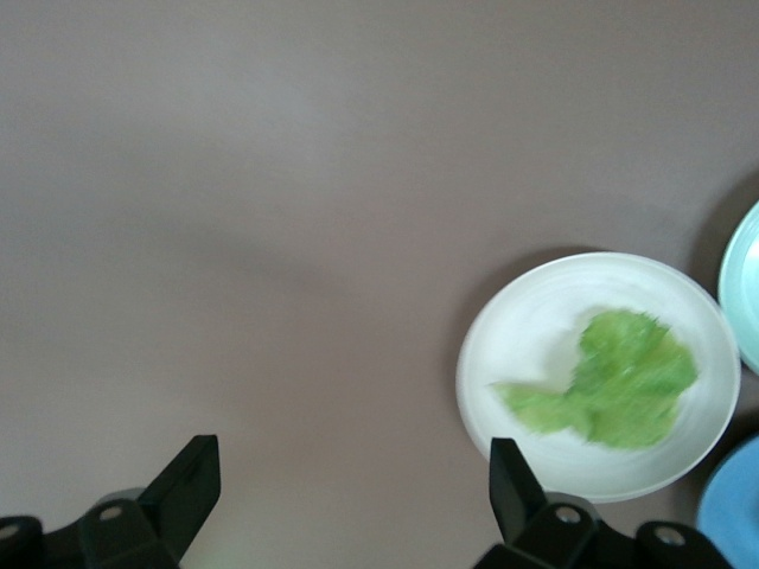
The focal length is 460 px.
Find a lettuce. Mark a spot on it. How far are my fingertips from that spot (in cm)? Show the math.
Where the fingertips would meet: pixel (354, 463), depth ~ 16.4 cm
Lettuce: pixel (618, 378), depth ~ 40.0 cm
Ahead = object depth - fingertip depth = 40.0 - 16.4 = 23.6 cm
Right of the fingertips ~ 21.6 cm
Down from the fingertips ~ 1.6 cm
Total distance = sqrt(ahead**2 + right**2 + down**2) = sqrt(23.6**2 + 21.6**2 + 1.6**2) = 32.0 cm
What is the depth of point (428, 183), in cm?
40.9
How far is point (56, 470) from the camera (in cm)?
54.6
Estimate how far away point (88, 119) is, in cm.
45.1
